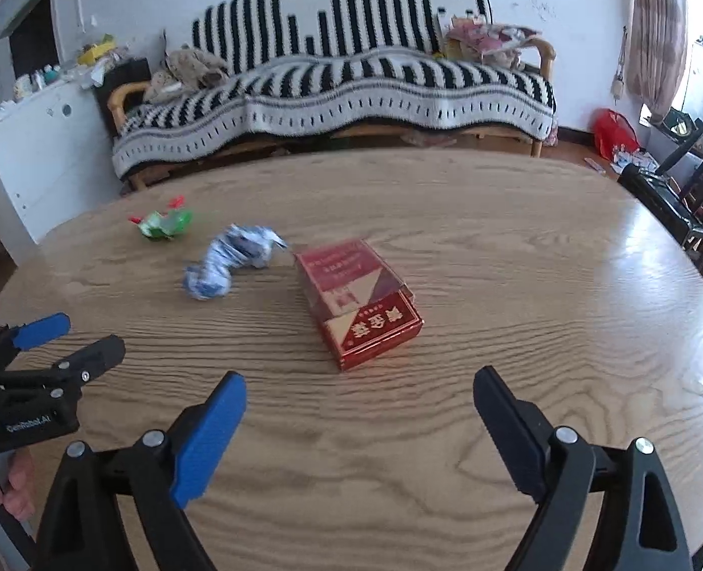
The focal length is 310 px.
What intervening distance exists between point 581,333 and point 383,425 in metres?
0.163

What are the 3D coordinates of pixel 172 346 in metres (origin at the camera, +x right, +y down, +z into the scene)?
(-0.141, 0.047, 0.212)

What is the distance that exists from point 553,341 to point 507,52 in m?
1.205

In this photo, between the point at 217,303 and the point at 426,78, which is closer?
the point at 217,303

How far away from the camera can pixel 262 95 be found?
804mm

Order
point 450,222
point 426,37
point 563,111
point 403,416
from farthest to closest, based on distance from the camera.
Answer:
point 563,111 → point 426,37 → point 450,222 → point 403,416

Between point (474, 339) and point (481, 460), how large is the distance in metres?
0.082

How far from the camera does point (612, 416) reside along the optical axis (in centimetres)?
13.8

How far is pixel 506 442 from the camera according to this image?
75 millimetres

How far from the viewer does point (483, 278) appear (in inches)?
9.09

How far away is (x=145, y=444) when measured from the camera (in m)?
0.063

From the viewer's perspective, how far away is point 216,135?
86.4 cm

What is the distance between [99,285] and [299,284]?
0.258 meters

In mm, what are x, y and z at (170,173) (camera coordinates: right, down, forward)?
(-705, -434, 997)

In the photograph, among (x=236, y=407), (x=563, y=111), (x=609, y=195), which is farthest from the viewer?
(x=563, y=111)

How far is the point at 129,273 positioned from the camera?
279mm

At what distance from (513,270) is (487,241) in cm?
4.0

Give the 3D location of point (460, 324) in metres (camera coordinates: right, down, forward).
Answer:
(0.076, 0.027, 0.204)

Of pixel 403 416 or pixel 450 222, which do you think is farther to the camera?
pixel 450 222

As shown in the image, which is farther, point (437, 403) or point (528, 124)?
point (528, 124)

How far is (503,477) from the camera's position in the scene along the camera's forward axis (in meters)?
0.132

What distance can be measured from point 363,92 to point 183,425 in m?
0.960

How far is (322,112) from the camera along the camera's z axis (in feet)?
2.763
